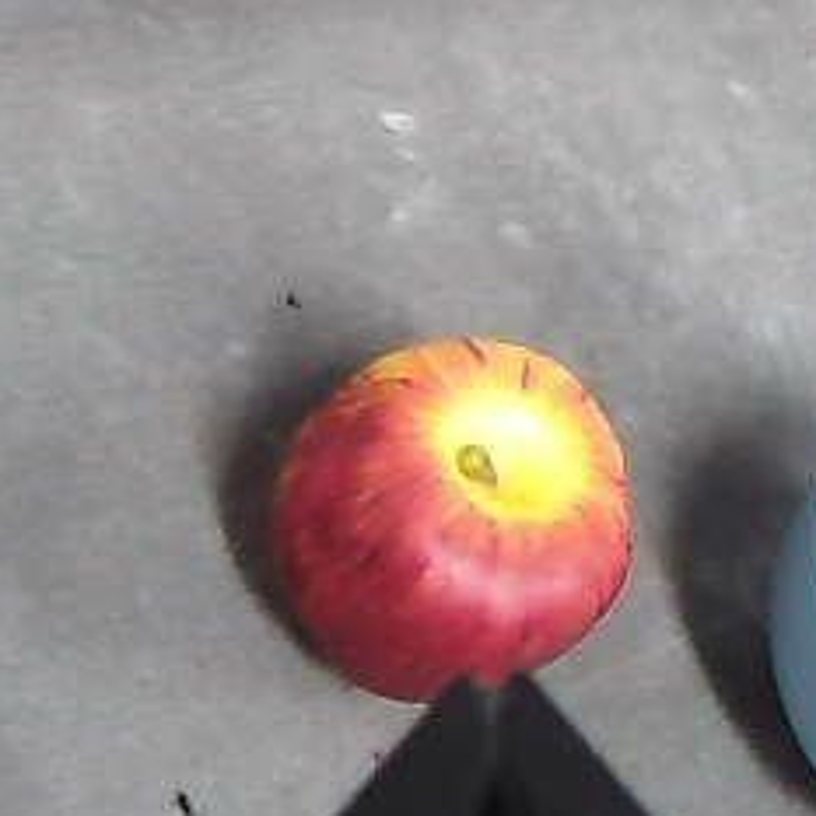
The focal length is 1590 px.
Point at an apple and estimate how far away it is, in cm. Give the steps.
Position in the image: (450, 499)
Edge pixels: (282, 570), (621, 457)
Span in the image = √((621 - 282)² + (570 - 457)²) = 357 px
True span ≈ 7.3 cm
Distance = focal length · true span / span in the image = 1590 · 7.3 / 357 = 32.5 cm
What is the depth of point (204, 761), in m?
0.327
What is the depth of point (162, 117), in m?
0.399
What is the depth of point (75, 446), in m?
0.347
